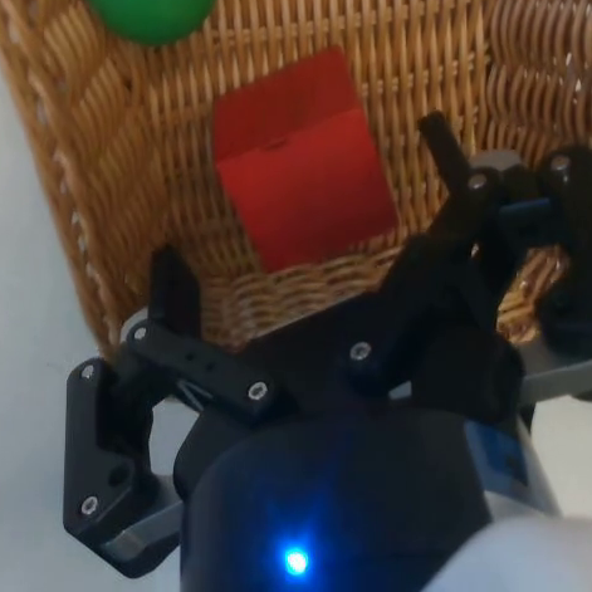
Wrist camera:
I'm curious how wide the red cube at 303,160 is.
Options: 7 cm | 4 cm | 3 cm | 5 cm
5 cm

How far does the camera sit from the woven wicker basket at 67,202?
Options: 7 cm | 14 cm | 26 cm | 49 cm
26 cm

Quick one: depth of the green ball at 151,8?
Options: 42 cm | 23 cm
23 cm

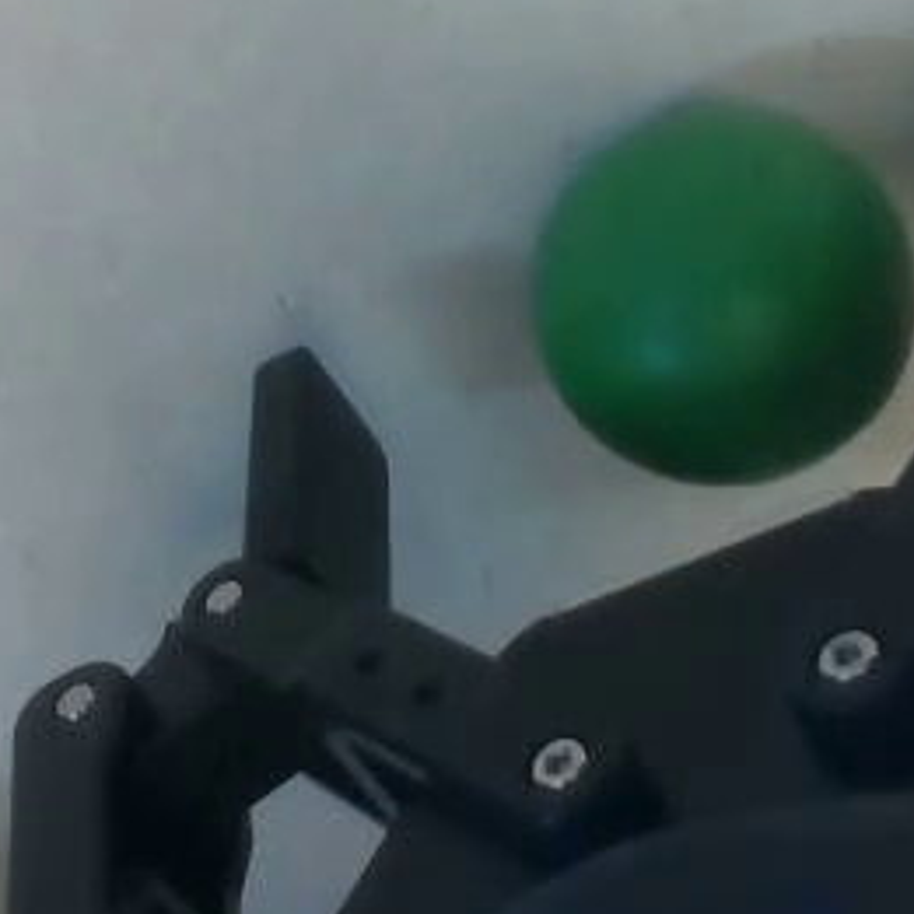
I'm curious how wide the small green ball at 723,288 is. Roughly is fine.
4 cm

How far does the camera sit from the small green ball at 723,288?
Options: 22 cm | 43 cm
22 cm

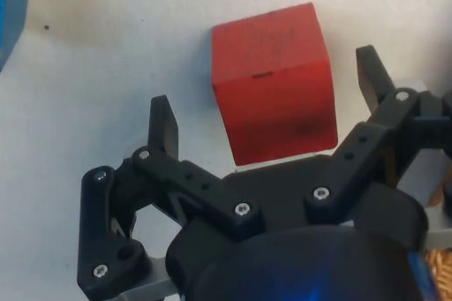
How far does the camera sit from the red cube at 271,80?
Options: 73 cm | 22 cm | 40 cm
22 cm

